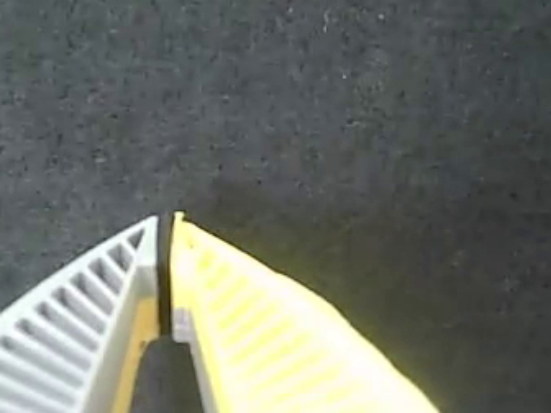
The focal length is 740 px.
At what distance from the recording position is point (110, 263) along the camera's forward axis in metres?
0.11

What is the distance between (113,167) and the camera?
0.14m

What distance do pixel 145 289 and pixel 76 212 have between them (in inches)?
1.12

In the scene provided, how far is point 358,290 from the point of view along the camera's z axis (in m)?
0.14

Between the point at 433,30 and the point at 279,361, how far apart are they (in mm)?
75

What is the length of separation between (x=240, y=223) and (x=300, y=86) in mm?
28

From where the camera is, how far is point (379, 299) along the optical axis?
0.14 metres

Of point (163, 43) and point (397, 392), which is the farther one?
point (163, 43)

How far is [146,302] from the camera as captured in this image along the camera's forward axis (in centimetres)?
11.7

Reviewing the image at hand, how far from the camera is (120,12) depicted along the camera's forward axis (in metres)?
0.14

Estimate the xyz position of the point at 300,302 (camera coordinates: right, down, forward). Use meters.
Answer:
(0.003, 0.013, 0.104)

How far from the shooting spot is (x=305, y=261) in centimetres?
14.0

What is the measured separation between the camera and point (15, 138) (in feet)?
0.44

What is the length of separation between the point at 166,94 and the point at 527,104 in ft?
0.22

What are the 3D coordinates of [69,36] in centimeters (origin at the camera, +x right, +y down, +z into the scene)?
(-3.9, -3.2, 13.5)

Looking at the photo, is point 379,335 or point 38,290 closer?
point 38,290

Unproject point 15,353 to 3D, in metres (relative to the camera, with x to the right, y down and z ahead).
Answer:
(-0.033, 0.019, 0.095)

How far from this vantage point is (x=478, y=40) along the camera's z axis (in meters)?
0.14

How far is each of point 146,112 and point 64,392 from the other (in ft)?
0.20

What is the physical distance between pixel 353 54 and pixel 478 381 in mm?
63

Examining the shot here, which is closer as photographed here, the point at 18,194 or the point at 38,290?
the point at 38,290
